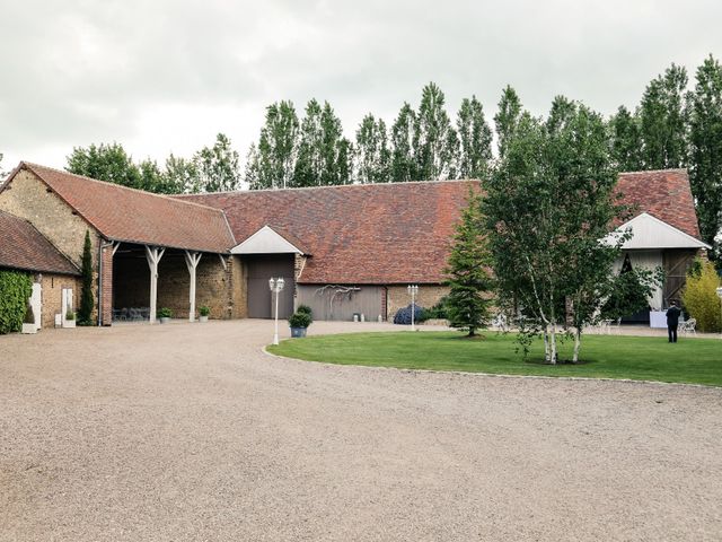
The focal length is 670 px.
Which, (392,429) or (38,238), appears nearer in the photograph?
(392,429)

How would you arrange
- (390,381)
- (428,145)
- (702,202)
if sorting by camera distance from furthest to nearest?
(428,145), (702,202), (390,381)

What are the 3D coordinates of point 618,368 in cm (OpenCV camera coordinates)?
(542, 205, 1419)

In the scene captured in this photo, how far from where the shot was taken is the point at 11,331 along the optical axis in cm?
2323

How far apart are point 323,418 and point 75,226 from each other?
2273cm

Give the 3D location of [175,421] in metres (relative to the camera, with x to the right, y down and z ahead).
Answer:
(-2.31, 1.88, 8.41)

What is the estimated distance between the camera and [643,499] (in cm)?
566

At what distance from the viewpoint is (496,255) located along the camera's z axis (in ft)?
51.6

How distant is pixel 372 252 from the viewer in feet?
114

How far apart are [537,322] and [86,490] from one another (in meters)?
12.1

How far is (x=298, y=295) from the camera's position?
34531 mm

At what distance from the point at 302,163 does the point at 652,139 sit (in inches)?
968

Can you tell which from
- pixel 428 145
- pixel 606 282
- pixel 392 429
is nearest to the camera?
pixel 392 429

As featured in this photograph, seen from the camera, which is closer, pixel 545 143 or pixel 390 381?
pixel 390 381

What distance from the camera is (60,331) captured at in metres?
24.2

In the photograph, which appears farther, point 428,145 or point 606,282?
point 428,145

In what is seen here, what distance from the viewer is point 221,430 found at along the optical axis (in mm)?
7953

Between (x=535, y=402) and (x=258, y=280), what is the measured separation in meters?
27.2

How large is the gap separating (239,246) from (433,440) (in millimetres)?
28391

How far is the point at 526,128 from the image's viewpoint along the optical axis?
51.6 ft

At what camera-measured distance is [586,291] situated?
15.5 m

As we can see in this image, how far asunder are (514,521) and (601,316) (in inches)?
439

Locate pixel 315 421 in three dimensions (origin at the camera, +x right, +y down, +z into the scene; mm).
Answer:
(-580, 1911, 8562)
